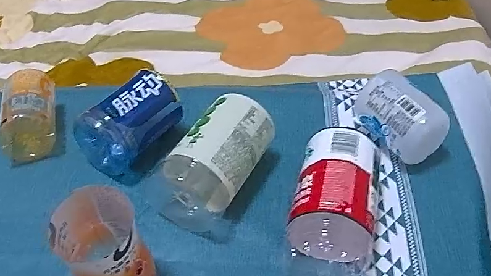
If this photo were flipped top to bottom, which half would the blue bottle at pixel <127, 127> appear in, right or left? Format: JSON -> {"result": "left"}
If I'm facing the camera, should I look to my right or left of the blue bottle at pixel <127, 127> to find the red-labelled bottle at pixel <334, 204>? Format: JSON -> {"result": "left"}
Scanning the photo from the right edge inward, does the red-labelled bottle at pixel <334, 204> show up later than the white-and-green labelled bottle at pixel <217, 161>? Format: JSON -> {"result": "no"}
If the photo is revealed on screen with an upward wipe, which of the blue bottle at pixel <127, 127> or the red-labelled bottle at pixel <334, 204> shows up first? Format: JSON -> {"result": "the red-labelled bottle"}
